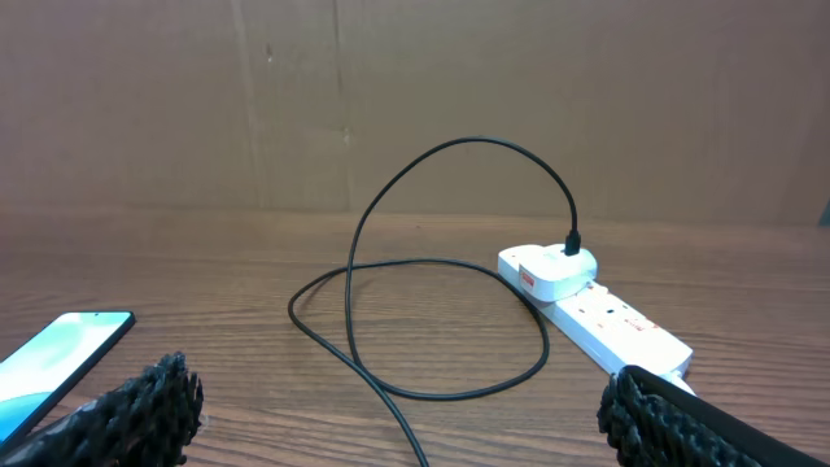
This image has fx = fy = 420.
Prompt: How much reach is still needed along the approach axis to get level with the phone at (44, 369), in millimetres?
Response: 194 millimetres

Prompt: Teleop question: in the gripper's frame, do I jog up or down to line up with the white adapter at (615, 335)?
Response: Down

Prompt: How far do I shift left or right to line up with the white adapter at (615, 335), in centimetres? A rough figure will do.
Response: Right by 17 centimetres

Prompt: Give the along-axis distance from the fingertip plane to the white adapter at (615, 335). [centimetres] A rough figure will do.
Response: 21 centimetres

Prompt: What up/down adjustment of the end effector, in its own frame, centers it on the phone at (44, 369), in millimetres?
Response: Down by 177 millimetres

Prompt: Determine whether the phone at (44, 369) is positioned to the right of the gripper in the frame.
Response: No

